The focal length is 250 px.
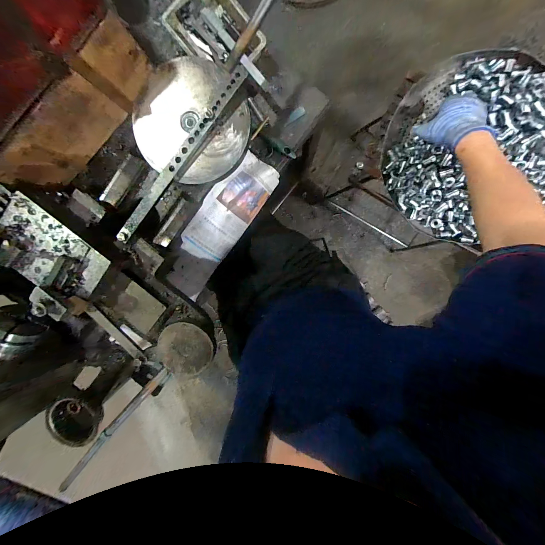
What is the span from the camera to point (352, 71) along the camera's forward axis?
116.5 centimetres

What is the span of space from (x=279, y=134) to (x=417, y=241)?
79.2 cm

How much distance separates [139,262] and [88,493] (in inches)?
64.30

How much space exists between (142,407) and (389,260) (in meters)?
1.561

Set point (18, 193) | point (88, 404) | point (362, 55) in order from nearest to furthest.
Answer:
1. point (18, 193)
2. point (88, 404)
3. point (362, 55)

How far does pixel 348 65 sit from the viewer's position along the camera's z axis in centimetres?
115.1

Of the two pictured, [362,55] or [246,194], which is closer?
[246,194]

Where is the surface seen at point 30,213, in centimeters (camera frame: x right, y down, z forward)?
(-37.1, -9.1, 38.2)

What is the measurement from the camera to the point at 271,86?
51.6cm

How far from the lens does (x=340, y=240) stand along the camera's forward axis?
1237mm

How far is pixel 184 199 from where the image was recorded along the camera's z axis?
43.4 cm

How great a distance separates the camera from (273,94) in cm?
52.1

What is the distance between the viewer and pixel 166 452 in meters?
1.482

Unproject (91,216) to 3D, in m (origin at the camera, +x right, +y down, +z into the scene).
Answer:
(-0.316, -0.097, 0.436)

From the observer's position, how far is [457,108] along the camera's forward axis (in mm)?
423

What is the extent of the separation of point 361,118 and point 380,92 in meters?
0.131

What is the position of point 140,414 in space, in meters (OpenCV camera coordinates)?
(-0.741, 0.800, 1.406)

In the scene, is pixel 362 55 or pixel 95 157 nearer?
pixel 95 157

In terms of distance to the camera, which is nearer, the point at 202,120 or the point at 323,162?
the point at 202,120

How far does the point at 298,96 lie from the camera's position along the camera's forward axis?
516mm

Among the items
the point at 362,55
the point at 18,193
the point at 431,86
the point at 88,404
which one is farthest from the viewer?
the point at 362,55

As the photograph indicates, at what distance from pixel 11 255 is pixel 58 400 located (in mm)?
414

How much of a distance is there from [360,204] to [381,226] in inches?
6.02
